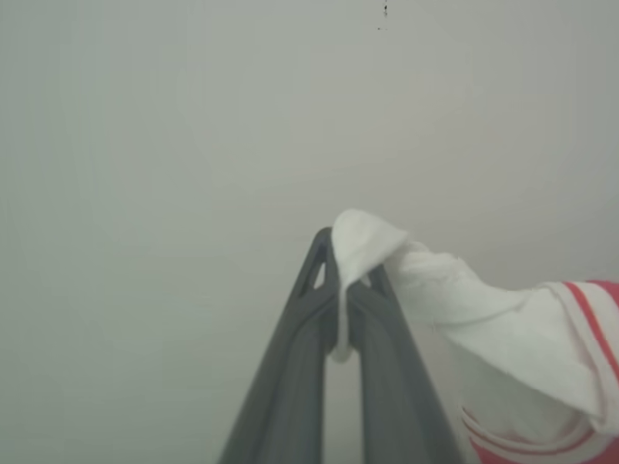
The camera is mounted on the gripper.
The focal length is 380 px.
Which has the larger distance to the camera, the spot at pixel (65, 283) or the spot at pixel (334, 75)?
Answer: The spot at pixel (65, 283)
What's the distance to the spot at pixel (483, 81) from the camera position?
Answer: 15.5 inches
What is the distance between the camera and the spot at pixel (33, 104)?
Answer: 15.8 inches
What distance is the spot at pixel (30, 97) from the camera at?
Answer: 15.7 inches
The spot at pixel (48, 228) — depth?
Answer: 17.5 inches
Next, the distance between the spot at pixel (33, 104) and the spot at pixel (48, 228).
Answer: 5.2 inches
